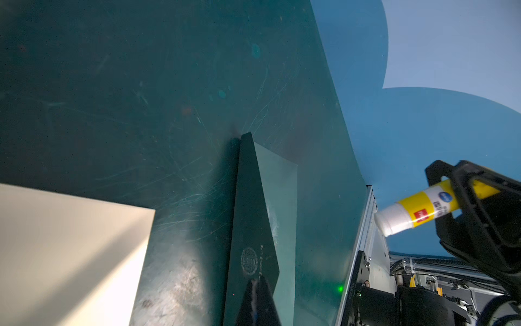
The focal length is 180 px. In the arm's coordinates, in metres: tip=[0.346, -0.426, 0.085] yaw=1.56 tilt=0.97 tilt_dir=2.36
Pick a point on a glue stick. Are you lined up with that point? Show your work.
Glue stick: pixel (414, 209)
Spot straight below the gripper: (193, 255)
Gap right in the image ≈ 0.146 m
Gap up in the image ≈ 0.033 m
Image right, in the arm's axes = (cos(yaw), sin(yaw)) = (cos(1.56), sin(1.56)) = (0.011, 1.000)
Image up, in the arm's axes = (-sin(yaw), cos(yaw)) = (-1.000, 0.011)
Move = gap right × image right + gap up × image up = 0.146 × (0.011, 1.000) + 0.033 × (-1.000, 0.011) = (-0.031, 0.146) m
New position = tip + move = (0.346, -0.426) + (-0.031, 0.146) = (0.315, -0.280) m
Length of the move = √((-0.031)² + 0.146²) = 0.149 m
Lined up (within 0.02 m)? 0.149 ≥ 0.02, so no
